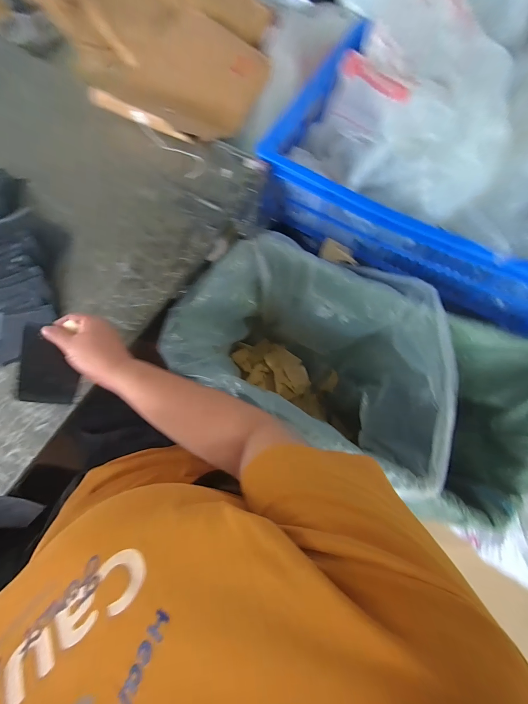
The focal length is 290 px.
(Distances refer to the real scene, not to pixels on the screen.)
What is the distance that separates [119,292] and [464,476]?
2.205 feet

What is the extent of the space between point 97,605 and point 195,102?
2.886ft

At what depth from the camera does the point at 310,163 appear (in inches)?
26.98

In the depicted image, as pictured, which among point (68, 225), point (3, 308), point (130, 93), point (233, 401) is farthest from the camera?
point (130, 93)

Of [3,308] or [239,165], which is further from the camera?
[239,165]

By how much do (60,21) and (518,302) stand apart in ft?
3.690

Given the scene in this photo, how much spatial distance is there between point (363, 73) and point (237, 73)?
0.934 ft

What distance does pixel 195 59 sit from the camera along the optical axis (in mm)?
630

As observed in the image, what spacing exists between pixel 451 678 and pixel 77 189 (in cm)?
75.2

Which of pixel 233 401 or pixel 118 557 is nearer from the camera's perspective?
pixel 118 557

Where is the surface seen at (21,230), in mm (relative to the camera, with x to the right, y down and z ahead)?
(-393, -197, 476)

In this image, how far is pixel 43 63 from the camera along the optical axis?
2.339 ft

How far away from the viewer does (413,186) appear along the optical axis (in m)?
0.509

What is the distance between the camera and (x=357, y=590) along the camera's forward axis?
0.145m

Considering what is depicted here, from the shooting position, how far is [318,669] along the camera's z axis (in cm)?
12.9

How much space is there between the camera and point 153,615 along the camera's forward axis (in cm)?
16.5

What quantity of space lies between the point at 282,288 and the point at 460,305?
1.241 feet

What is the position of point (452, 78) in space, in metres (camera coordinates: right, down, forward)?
(0.319, -0.463, 0.499)

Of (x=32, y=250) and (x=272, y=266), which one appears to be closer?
(x=32, y=250)

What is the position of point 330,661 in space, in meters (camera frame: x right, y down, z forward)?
(0.029, 0.136, 0.129)

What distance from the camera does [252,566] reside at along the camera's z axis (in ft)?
0.552

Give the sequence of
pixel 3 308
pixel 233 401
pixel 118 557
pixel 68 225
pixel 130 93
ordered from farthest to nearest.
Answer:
pixel 130 93, pixel 68 225, pixel 3 308, pixel 233 401, pixel 118 557

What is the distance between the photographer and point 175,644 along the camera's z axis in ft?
0.500
